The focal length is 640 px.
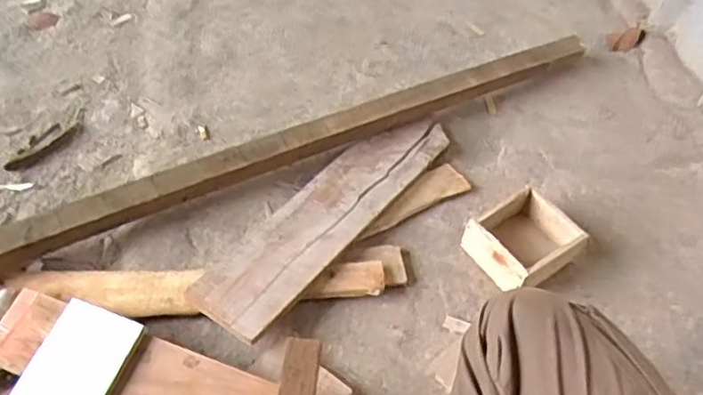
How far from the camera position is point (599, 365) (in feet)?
1.78

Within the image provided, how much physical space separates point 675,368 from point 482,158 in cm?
44.6

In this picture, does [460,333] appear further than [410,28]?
No

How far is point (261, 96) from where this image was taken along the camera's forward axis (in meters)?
1.18

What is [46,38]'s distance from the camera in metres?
1.24

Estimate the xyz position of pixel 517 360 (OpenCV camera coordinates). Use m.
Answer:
(0.144, 0.142, 0.554)

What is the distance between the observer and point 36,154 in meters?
1.04

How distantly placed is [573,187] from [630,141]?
0.605 ft

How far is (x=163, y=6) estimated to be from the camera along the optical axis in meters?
1.35

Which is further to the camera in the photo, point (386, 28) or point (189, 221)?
point (386, 28)

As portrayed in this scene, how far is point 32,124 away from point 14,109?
0.05 m

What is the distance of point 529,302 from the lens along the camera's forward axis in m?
0.59

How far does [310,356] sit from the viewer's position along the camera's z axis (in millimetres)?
553

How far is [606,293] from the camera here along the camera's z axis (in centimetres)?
96.1

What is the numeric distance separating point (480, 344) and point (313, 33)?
0.88 metres

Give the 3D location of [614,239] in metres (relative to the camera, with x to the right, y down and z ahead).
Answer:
(0.425, 0.068, 1.030)

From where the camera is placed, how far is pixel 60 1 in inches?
52.19

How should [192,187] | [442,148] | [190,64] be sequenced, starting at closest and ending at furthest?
[192,187], [442,148], [190,64]

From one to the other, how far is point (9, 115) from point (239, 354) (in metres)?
0.61

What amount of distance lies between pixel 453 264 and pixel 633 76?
2.159 feet

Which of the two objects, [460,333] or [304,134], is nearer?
[460,333]

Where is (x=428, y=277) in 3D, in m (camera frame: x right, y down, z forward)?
(0.115, 0.119, 0.949)

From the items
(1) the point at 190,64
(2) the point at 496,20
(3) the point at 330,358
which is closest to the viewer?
(3) the point at 330,358
